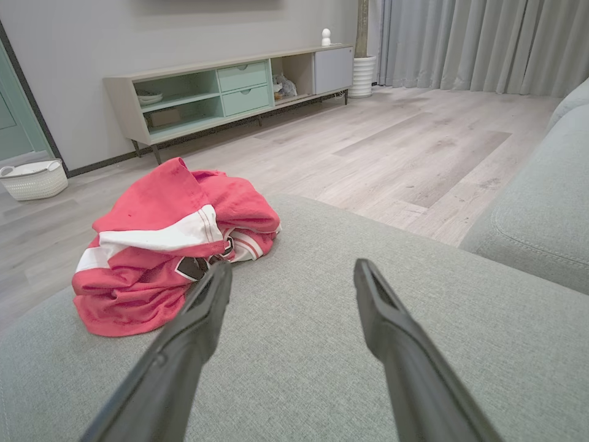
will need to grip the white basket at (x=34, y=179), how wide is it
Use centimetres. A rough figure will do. Looks like 21 centimetres.
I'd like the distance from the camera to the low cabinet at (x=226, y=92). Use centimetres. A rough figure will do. 201 centimetres, roughly.
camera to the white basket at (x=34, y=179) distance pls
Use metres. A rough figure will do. 1.58 metres, roughly.
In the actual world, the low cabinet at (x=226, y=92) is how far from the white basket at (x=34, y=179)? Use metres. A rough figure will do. Somewhere around 1.24 metres.
